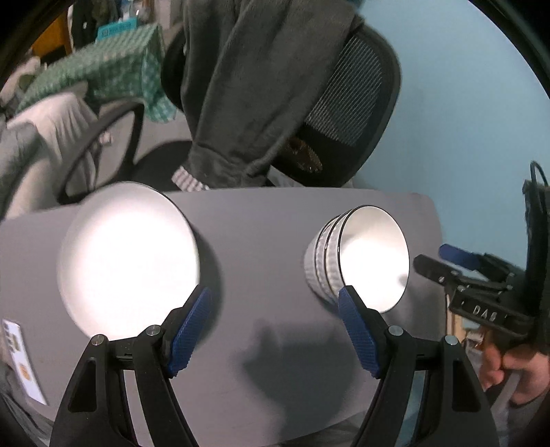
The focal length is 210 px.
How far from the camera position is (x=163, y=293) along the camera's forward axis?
7.12 inches

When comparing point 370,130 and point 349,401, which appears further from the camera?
point 370,130

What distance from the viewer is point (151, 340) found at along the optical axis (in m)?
0.06

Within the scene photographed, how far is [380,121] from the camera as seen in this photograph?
0.875 feet

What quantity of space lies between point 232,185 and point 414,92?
50.9cm

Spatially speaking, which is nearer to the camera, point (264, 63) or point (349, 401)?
point (349, 401)

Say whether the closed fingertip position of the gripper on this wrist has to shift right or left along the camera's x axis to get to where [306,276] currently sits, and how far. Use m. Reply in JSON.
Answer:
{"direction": "right", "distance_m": 0.037}

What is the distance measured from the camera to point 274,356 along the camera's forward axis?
20.8cm

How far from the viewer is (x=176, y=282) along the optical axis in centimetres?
18.5

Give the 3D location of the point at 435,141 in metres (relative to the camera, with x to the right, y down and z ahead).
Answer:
(0.368, -0.205, 0.355)

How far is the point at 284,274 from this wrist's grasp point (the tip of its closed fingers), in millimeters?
104

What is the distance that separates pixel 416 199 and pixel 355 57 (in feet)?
0.89

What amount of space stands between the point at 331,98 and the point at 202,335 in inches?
14.72

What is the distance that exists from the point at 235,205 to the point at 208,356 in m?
0.17

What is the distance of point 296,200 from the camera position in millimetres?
259

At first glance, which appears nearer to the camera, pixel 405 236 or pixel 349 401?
pixel 349 401

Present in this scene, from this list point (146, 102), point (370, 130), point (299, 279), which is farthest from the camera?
point (146, 102)

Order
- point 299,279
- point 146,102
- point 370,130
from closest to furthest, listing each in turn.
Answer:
point 299,279, point 370,130, point 146,102

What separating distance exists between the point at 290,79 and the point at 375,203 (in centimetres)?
23.1

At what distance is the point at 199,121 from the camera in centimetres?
37.6

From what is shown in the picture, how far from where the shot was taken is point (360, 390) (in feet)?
0.72

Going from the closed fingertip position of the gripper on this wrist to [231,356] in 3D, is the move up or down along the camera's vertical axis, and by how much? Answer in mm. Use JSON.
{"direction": "down", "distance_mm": 98}

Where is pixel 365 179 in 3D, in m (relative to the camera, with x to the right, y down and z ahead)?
(0.297, -0.166, 0.634)

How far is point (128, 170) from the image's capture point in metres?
0.42

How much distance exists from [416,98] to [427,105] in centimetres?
3.8

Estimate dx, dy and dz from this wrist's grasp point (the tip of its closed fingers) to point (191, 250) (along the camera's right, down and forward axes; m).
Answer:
(-0.072, -0.017, 0.048)

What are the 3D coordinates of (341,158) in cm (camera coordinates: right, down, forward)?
(11.9, -12.7, 35.1)
